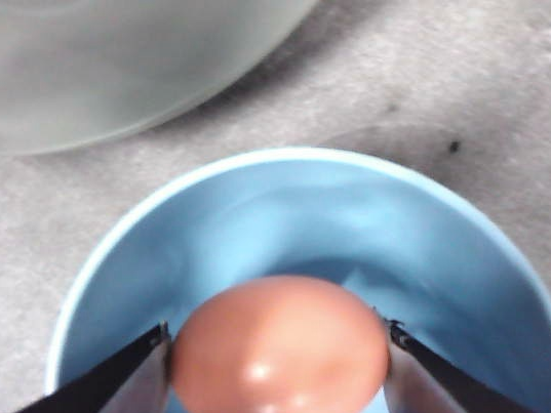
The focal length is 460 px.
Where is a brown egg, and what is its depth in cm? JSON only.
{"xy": [280, 358], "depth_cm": 10.3}
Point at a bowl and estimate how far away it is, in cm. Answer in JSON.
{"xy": [350, 219], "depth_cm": 12.6}
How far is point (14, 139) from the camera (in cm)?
11.8
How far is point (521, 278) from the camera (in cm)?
10.0
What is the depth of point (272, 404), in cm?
10.2
